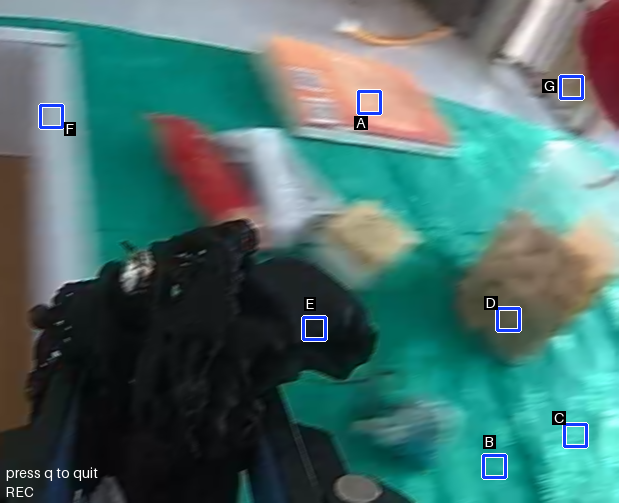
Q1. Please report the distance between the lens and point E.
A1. Looking through the camera, point E is about 4.4 inches away.

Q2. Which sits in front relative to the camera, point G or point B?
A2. Checking point G against point B, the one with less depth is point B.

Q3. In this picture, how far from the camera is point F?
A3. In camera coordinates, point F has a depth of 12.0 inches.

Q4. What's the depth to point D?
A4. Relative to the camera, point D sits at a depth of 19.1 inches.

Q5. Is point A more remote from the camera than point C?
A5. Yes

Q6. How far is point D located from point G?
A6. The actual distance between point D and point G is close to 106.1 inches.

